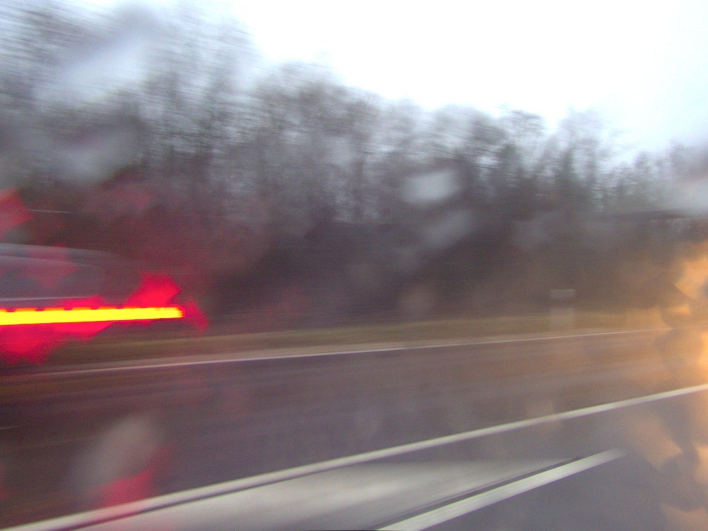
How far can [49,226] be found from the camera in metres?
11.6

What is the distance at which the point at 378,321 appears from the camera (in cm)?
1272

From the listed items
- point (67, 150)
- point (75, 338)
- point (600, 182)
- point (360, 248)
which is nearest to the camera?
point (75, 338)

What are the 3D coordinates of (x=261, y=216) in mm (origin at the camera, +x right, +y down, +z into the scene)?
(-3077, -1564, 14470)

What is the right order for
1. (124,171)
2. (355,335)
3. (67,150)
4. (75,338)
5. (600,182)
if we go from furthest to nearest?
(600,182)
(124,171)
(67,150)
(355,335)
(75,338)

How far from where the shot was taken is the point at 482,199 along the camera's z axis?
806 inches

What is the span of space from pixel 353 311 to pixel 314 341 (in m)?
5.26

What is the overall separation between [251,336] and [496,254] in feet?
47.5

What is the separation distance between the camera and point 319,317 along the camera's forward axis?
13.2m

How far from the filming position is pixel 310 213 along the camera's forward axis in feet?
53.1

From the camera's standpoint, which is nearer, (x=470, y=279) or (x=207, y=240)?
(x=207, y=240)

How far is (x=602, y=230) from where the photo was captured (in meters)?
20.3

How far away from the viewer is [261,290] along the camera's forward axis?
1307 cm

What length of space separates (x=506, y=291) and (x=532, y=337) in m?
8.83

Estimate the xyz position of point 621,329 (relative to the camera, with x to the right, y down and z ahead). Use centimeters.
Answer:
(701, 162, 1140)

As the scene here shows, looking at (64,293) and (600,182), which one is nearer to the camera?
(64,293)

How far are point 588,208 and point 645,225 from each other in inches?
102

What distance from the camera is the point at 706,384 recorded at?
5.94 m

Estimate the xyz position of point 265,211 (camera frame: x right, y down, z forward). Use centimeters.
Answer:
(-280, -163, 1375)

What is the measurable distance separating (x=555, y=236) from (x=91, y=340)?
19543 millimetres

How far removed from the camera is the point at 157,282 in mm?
4000

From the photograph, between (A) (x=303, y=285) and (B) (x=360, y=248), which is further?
(B) (x=360, y=248)

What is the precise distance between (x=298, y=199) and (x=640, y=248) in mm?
16848
